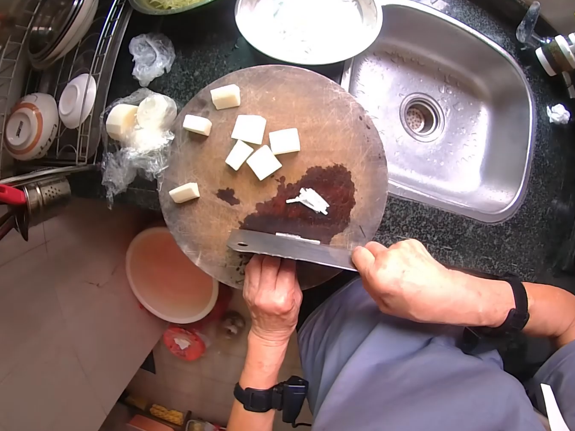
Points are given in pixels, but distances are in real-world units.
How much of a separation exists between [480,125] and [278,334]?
609 mm

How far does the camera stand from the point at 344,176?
32.9cm

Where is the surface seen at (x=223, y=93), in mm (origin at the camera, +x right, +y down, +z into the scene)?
(-79, -156, 300)

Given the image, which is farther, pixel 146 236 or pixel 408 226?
pixel 146 236

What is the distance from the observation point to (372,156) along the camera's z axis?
32.1 centimetres

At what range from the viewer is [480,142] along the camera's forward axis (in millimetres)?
474

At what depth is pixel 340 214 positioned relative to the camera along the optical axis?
1.108 feet

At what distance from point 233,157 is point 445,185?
0.46m

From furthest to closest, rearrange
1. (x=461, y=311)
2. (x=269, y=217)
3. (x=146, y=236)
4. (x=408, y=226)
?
(x=146, y=236), (x=408, y=226), (x=269, y=217), (x=461, y=311)

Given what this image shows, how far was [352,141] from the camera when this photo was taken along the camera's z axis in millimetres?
319

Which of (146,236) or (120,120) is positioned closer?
(120,120)

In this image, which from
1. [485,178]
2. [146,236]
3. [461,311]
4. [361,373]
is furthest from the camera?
[146,236]

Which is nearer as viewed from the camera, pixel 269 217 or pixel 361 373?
pixel 361 373

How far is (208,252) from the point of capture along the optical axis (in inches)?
14.09

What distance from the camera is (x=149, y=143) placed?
0.31 metres

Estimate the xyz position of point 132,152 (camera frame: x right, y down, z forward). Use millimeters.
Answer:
(-206, -90, 302)

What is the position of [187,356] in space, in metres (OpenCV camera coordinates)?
(-0.567, 0.782, 1.246)

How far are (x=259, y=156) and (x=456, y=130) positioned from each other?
1.532 ft

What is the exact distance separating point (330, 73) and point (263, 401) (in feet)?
1.47

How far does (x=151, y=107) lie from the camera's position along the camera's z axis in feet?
1.05

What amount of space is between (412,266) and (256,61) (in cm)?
33.8

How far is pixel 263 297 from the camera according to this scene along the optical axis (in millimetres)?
290

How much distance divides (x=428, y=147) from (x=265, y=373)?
53.6cm
